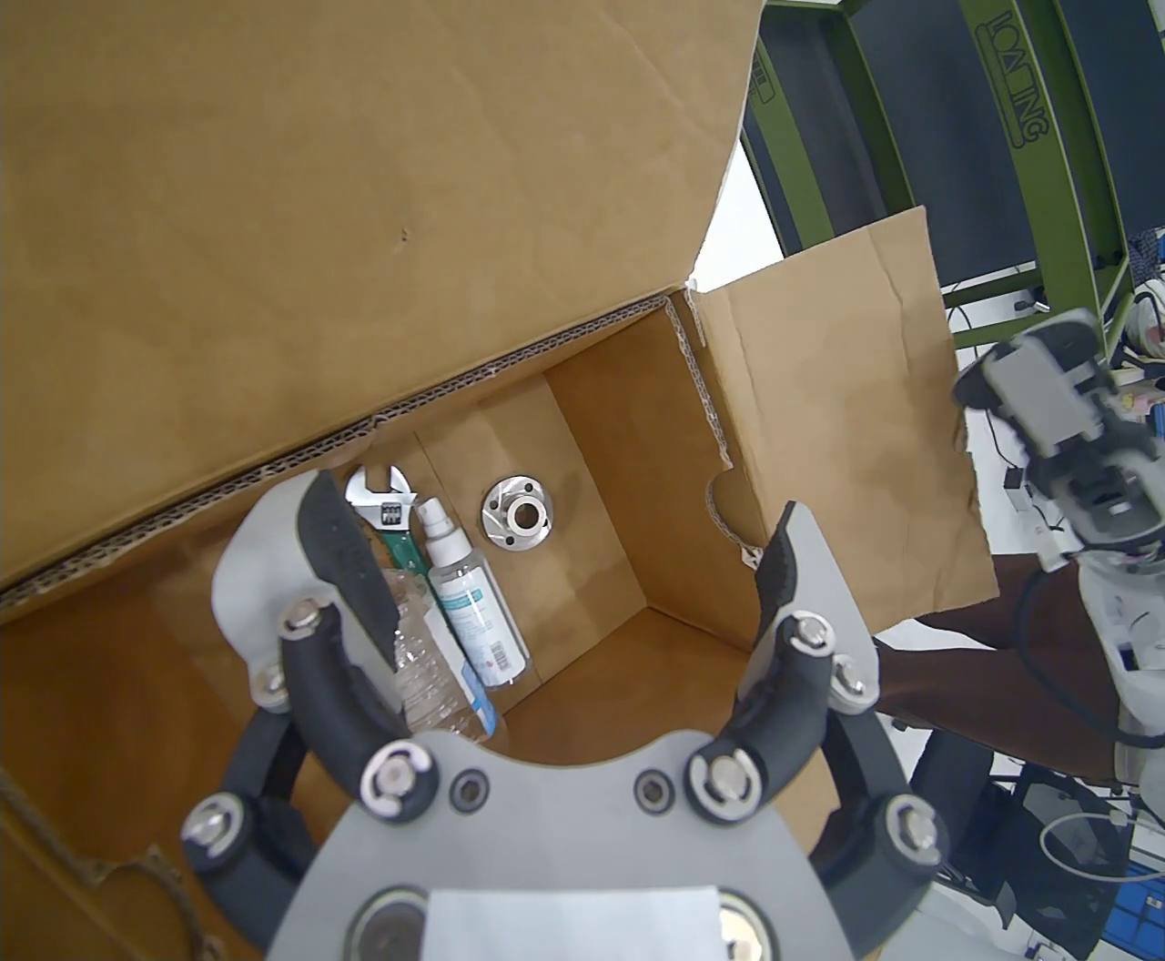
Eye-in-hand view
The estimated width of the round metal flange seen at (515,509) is 5 centimetres.
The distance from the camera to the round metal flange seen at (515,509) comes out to 31 centimetres.
